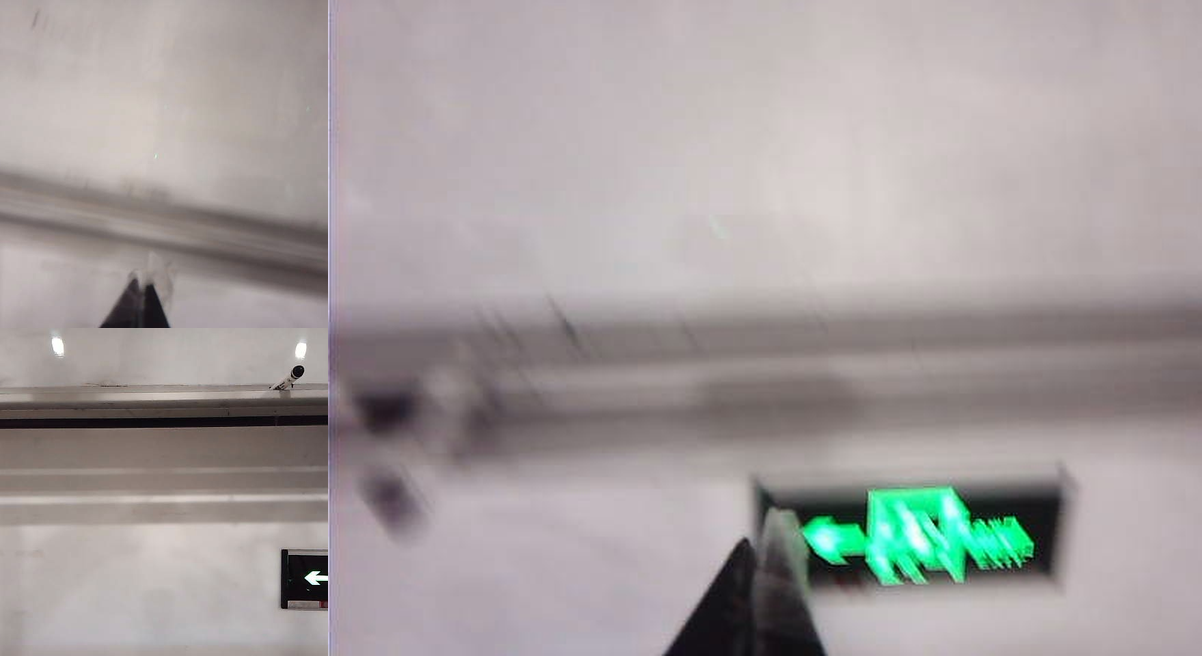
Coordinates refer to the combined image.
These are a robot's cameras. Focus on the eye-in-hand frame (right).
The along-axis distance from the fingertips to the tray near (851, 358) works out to 0.25 metres.
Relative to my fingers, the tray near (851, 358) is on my right.
